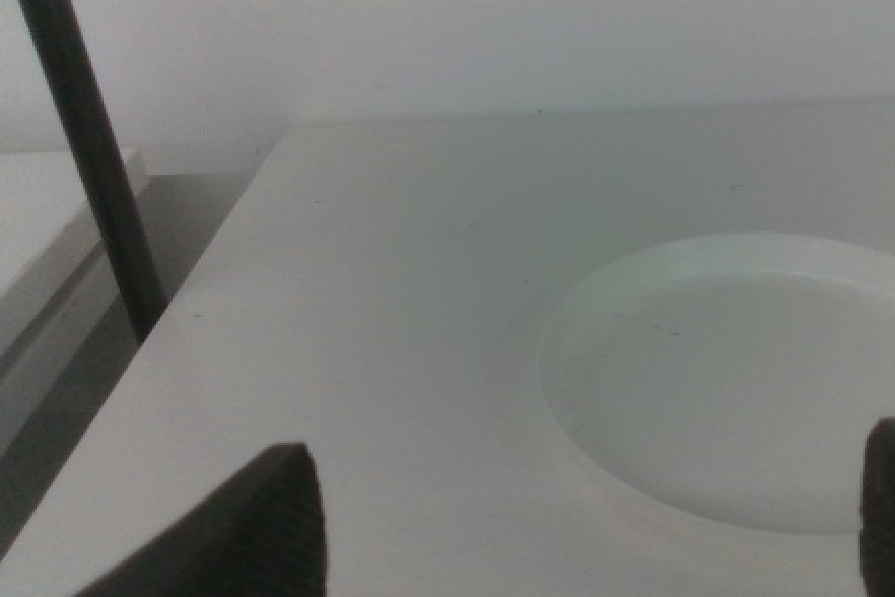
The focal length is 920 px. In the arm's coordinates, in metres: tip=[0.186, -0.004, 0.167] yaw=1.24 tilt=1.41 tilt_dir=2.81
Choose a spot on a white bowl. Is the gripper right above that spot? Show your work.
White bowl: pixel (788, 380)
Where the gripper would land: below the picture
Offset right in the picture ≈ 0.087 m
Offset up in the picture ≈ 0.213 m
Picture right, in the arm's axes = (cos(yaw), sin(yaw)) = (cos(1.24), sin(1.24)) = (0.325, 0.946)
Picture up, in the arm's axes = (-sin(yaw), cos(yaw)) = (-0.946, 0.325)
Move = offset right * picture right + offset up * picture up = 0.087 * (0.325, 0.946) + 0.213 * (-0.946, 0.325) = (-0.173, 0.152) m
New position = tip + move = (0.186, -0.004) + (-0.173, 0.152) = (0.013, 0.148) m
Length of the move = sqrt((-0.173)^2 + 0.152^2) = 0.230 m
Lined up (within 0.02 m)? 0.230 >= 0.02, so no
